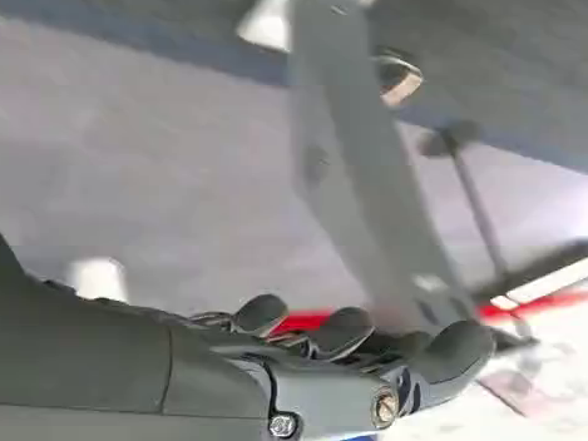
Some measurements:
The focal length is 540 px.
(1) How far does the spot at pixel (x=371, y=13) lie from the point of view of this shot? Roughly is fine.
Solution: 157 cm
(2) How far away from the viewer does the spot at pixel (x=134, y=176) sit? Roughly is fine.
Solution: 209 cm
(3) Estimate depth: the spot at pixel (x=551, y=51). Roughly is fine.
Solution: 195 cm
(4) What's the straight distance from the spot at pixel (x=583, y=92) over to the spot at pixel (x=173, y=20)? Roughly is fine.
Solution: 180 cm
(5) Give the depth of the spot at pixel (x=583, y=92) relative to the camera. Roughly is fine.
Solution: 228 cm
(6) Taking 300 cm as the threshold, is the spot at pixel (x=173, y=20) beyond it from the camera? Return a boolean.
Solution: false
